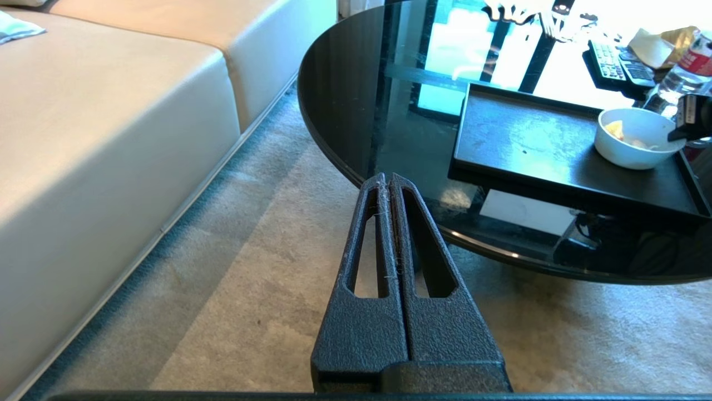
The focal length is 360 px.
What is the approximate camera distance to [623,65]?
2.635 ft

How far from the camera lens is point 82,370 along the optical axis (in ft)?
2.455

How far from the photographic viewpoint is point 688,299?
0.924m

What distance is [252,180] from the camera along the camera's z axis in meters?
1.169

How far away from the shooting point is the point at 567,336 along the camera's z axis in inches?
33.30

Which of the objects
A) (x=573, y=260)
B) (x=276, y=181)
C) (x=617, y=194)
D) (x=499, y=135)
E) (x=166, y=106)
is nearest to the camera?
(x=573, y=260)

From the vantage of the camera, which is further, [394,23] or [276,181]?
[276,181]

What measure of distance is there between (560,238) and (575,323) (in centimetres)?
51.7

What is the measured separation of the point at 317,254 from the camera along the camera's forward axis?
98.2cm

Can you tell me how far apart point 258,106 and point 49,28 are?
53.0 centimetres

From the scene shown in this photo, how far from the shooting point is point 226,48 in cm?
90.7

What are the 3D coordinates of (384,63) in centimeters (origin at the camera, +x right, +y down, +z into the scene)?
(6.2, -31.4, 78.5)

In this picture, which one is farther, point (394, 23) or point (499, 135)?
point (394, 23)

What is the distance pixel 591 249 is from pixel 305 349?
1.939 feet

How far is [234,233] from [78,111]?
47.0 centimetres

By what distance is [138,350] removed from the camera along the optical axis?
0.783 m

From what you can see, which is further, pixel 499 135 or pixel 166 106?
pixel 166 106

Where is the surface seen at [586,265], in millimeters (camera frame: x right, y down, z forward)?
(294, 73, 459)

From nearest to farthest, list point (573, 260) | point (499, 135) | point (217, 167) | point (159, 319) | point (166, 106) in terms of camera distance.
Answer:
point (573, 260) < point (499, 135) < point (166, 106) < point (159, 319) < point (217, 167)

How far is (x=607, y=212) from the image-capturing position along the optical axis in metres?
0.521

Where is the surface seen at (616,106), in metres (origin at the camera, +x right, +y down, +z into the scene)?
(0.519, -0.204, 0.715)

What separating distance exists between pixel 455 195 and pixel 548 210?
0.135m

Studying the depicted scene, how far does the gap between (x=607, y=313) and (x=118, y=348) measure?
1.143 m
